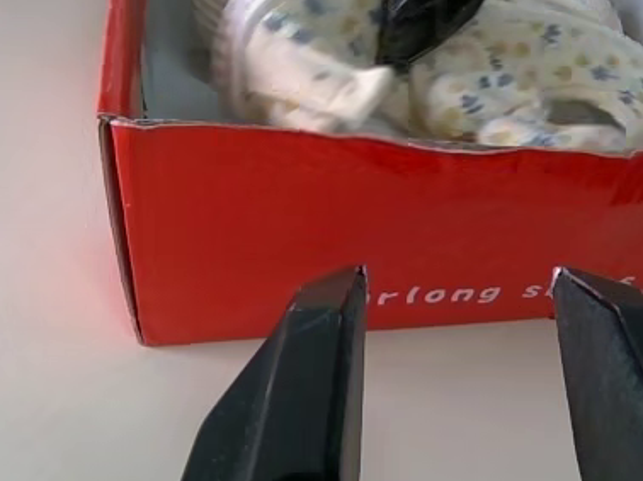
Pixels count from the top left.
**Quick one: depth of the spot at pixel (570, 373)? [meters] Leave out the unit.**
0.089

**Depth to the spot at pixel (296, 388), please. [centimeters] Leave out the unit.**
6.7

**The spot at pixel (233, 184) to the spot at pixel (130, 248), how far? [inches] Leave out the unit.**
1.3

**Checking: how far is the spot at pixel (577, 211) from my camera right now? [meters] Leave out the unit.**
0.166

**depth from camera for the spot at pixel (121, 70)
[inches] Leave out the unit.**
6.1

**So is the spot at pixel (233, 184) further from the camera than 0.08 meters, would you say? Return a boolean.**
true

